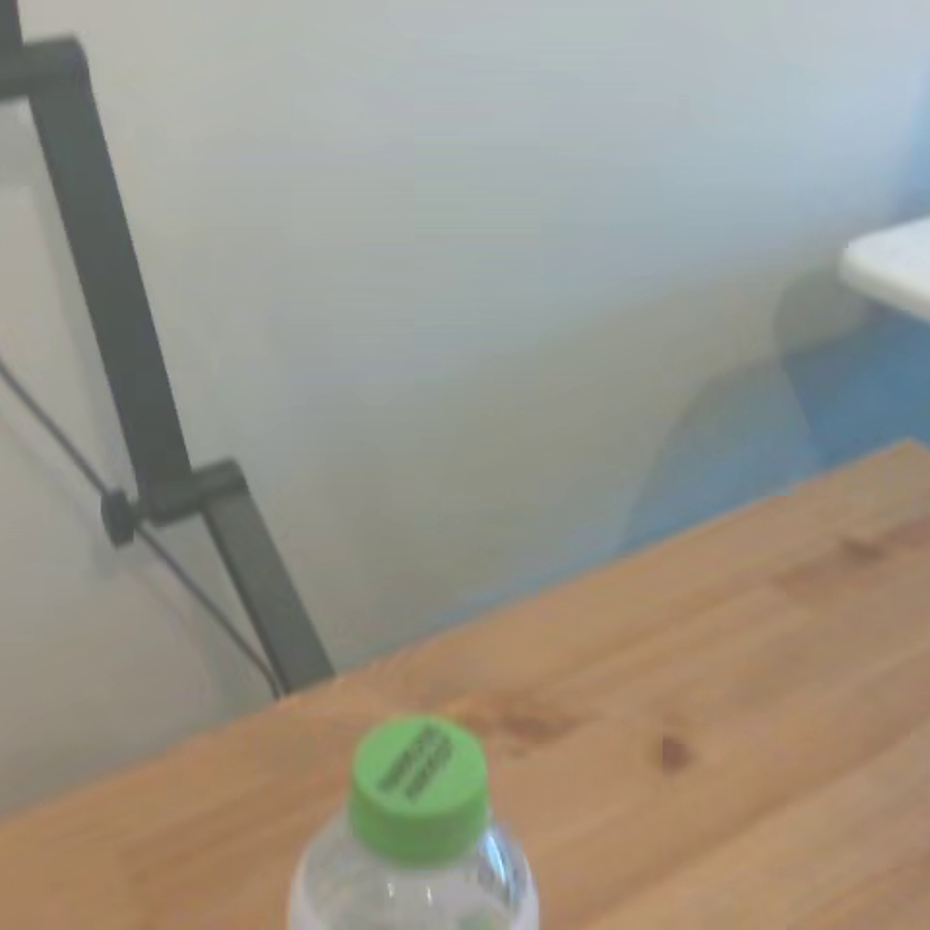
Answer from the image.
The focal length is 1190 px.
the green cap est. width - 3.0 cm
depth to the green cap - 26.4 cm
